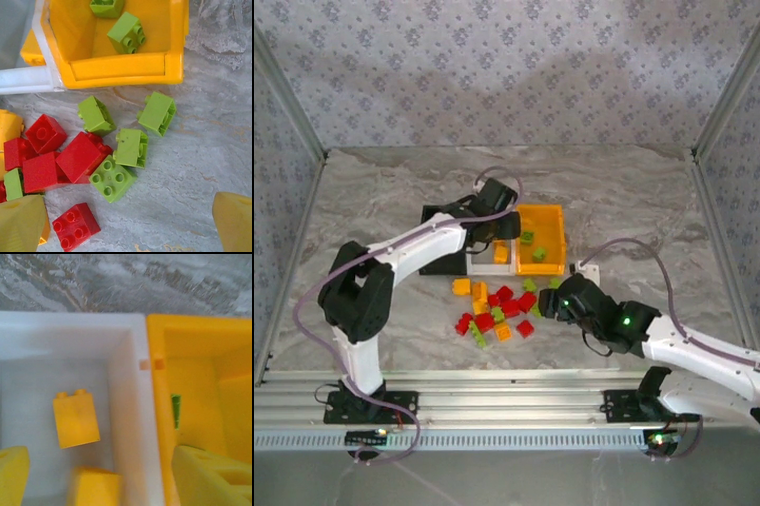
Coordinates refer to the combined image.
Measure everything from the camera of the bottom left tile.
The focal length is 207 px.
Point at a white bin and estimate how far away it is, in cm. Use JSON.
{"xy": [42, 319], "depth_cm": 12.4}
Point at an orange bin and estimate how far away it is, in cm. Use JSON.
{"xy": [200, 343], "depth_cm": 17.1}
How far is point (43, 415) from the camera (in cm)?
18.7
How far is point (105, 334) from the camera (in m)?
0.139
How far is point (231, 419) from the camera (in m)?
0.205
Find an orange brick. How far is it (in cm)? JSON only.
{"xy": [76, 419], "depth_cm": 16.0}
